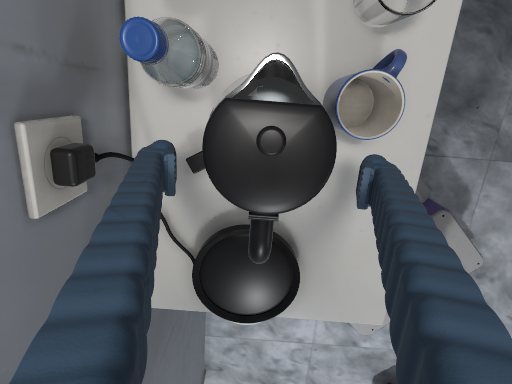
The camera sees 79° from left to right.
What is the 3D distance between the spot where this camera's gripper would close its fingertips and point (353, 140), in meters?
0.22

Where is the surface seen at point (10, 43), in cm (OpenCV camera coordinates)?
(-19.0, -11.5, 23.8)

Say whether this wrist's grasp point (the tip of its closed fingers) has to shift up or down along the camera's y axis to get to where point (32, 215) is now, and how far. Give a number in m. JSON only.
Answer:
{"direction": "down", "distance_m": 0.041}

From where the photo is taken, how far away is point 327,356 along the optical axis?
63.82 inches

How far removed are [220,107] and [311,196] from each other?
0.366ft

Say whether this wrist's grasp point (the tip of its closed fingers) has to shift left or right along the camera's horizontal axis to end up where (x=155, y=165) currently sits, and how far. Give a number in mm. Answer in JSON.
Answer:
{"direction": "left", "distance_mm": 85}

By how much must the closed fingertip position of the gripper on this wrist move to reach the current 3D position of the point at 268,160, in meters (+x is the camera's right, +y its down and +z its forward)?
(0.000, -0.007, -0.038)

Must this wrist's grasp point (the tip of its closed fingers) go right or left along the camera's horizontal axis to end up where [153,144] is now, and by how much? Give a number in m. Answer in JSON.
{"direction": "left", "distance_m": 0.104}

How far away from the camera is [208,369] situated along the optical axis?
1.66 m

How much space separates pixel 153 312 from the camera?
66.5cm

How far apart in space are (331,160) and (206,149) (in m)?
0.11

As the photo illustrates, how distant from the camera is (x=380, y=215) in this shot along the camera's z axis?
195 mm

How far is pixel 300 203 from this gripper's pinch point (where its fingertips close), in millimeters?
48

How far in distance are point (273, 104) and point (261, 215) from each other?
100mm

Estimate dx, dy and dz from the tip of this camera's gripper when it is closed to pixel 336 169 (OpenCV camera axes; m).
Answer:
(0.114, -0.015, 0.176)

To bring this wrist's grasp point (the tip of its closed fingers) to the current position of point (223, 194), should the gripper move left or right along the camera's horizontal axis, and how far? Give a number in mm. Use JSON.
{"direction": "left", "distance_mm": 40}

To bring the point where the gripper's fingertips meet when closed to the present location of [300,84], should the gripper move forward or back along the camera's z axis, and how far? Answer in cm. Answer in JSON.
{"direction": "back", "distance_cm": 4.6}

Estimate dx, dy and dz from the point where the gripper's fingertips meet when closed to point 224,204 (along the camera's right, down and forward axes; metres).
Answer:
(-0.062, 0.040, 0.197)

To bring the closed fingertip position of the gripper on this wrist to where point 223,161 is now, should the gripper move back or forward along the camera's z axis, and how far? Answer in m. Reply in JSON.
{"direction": "back", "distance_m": 0.034}

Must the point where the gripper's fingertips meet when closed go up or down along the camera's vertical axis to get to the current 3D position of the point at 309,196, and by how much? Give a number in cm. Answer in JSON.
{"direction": "down", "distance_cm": 2.4}
